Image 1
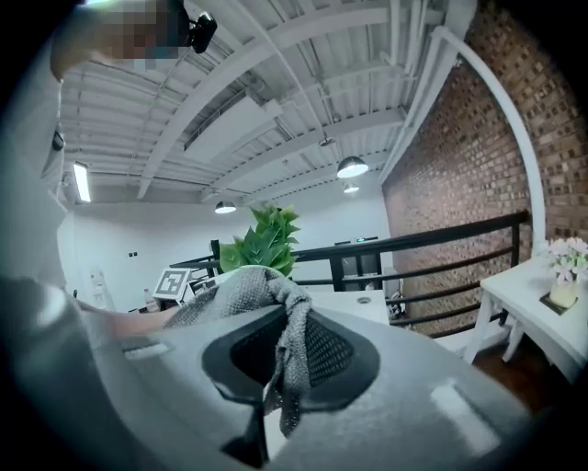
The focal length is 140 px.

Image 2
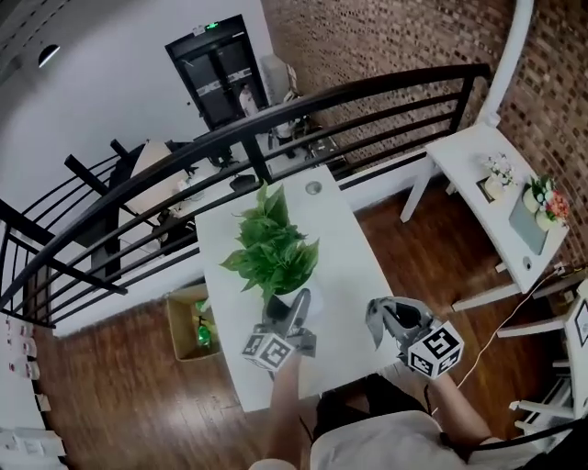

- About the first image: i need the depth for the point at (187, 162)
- around 2.4 m
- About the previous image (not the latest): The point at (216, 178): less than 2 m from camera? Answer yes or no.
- no
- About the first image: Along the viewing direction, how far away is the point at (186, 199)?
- around 3.6 m
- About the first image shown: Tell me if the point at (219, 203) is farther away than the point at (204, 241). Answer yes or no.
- no
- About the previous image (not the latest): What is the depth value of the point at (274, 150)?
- around 2.7 m
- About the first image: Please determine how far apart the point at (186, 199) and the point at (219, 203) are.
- around 1.6 m
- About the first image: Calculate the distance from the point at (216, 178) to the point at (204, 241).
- around 2.0 m
